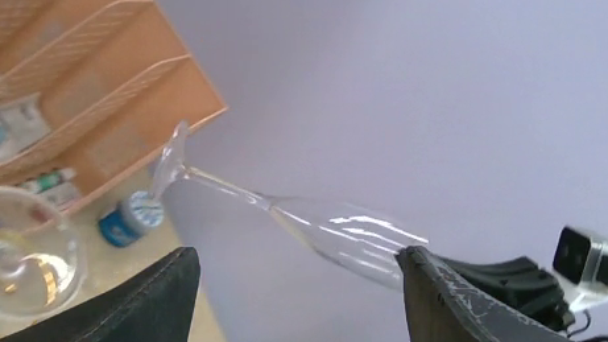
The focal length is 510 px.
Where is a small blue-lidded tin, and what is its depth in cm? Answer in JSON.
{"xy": [135, 215], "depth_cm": 72.6}
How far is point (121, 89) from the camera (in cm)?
60.2
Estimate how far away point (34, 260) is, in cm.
24.8
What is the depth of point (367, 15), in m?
0.82
